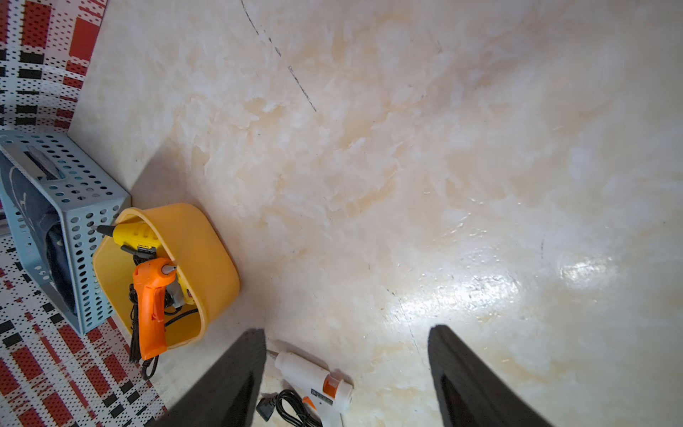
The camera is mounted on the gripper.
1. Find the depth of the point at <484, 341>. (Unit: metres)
The camera is 0.204 metres from the point at <484, 341>.
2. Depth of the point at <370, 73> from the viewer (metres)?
About 0.183 metres.
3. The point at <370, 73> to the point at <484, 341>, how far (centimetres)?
I'd say 22.6 centimetres.
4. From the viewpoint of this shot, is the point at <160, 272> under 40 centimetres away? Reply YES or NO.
YES
